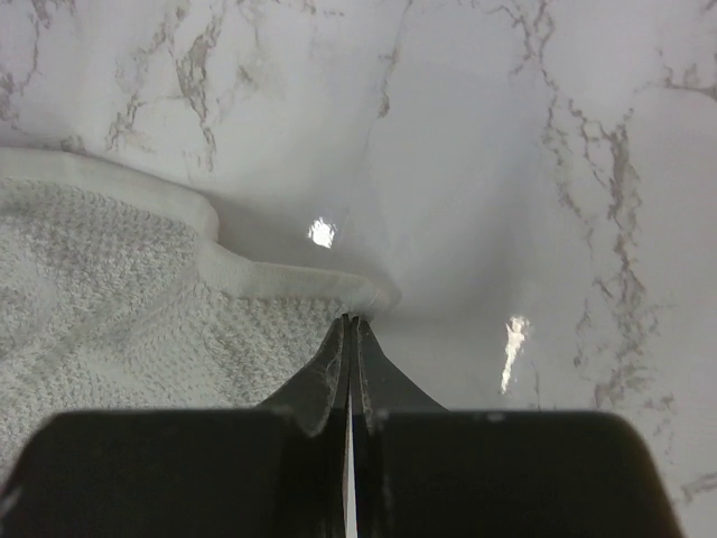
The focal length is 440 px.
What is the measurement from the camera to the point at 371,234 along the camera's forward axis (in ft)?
0.496

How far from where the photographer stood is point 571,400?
0.463ft

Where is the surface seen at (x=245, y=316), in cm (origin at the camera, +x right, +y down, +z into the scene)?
(-3.9, 1.6, 15.5)

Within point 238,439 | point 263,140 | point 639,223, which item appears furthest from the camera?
point 263,140

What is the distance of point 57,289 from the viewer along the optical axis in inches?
6.60

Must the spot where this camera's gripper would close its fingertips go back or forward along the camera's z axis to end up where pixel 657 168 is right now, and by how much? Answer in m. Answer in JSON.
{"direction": "back", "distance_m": 0.020}

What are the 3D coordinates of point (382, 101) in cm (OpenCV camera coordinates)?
(0.9, -5.6, 14.6)

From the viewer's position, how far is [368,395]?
0.086m

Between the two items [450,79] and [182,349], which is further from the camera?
[182,349]

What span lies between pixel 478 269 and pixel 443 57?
69 millimetres

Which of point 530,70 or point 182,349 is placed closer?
point 530,70

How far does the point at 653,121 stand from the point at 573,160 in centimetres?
2.4

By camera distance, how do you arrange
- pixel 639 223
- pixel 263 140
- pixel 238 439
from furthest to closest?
1. pixel 263 140
2. pixel 639 223
3. pixel 238 439

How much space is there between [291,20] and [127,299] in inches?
4.65

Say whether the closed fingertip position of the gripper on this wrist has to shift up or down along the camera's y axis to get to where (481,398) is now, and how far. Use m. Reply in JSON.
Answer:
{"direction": "down", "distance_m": 0.023}

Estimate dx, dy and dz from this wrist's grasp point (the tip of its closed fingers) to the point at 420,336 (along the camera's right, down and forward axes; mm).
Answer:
(24, 2, 2)

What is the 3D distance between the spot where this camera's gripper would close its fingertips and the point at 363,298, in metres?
0.012

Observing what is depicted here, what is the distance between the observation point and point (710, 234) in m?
0.127

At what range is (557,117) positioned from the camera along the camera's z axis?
0.440ft

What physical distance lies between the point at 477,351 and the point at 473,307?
15mm

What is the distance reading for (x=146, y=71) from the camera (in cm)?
16.6

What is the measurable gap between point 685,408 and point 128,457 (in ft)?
0.519

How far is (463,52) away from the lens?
0.139 meters

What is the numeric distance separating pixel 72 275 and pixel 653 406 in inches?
8.18

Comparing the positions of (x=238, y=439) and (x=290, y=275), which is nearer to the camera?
(x=238, y=439)

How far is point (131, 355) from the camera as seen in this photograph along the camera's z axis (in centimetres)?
16.5

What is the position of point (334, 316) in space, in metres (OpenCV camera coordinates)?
(-0.008, 0.016, 0.151)
